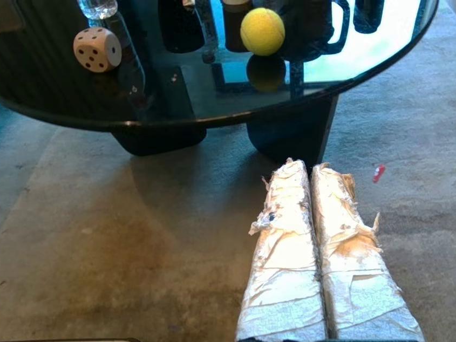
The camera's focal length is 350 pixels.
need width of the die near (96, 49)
6.9 cm
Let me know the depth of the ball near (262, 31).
50.0 cm
